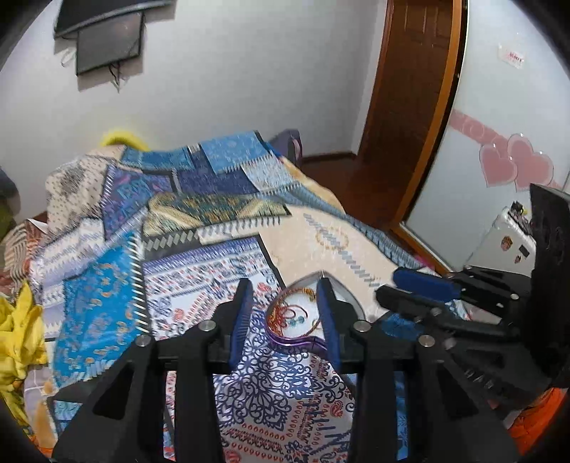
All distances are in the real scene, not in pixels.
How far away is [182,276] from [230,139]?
59.5 cm

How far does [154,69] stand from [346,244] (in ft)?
4.412

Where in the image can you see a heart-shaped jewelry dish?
(302, 320)

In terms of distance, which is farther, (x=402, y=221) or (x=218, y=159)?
(x=402, y=221)

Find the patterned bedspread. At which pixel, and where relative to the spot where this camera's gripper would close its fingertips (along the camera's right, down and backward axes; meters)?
(178, 267), offset (-0.137, 0.014, -0.124)

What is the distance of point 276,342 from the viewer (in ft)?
0.615

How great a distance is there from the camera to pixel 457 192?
87.0cm

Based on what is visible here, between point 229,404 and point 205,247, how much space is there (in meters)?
0.199

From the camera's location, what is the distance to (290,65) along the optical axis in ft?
4.095

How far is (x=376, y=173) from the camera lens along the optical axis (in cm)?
198.5

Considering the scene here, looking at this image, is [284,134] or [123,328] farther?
[284,134]

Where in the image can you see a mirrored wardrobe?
[498, 160]

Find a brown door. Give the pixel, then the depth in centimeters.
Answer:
(402, 107), 147.5 centimeters

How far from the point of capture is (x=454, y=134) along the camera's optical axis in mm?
782

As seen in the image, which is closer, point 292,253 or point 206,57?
point 292,253

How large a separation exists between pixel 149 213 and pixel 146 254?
7.9 centimetres

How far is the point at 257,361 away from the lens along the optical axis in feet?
0.619

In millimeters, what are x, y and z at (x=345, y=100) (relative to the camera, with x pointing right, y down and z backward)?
(548, -1182, -1699)

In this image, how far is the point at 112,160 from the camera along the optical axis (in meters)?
0.466

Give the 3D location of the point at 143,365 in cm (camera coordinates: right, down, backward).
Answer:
(-4.7, 4.5, -5.1)

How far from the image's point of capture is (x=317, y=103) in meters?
1.589
